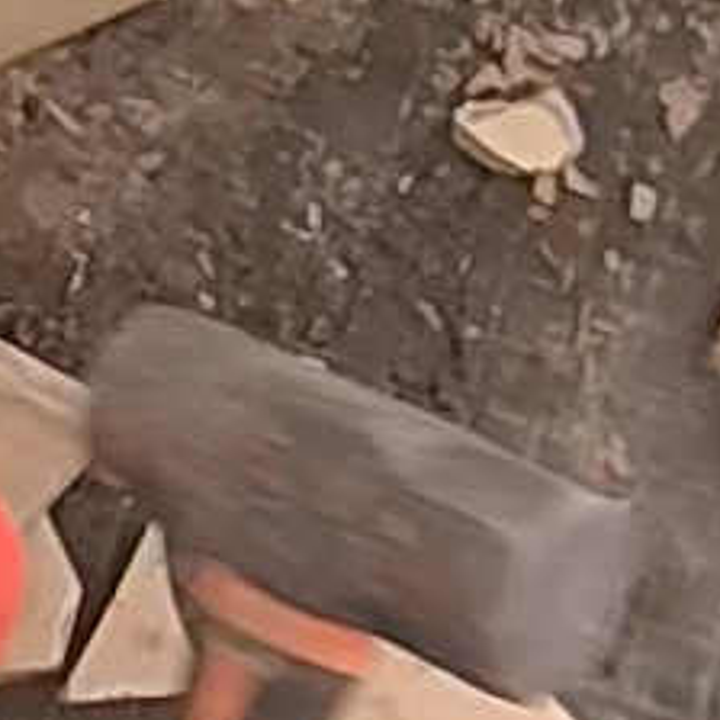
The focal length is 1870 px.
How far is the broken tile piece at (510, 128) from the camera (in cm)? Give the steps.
Edges: (454, 142), (581, 125)
Physical size ≈ 4.2 cm
Apparent size = sqrt((581 - 454)^2 + (142 - 125)^2) = 128 px
Depth = focal length * physical size / apparent size = 1870 * 4.2 / 128 = 61.4 cm
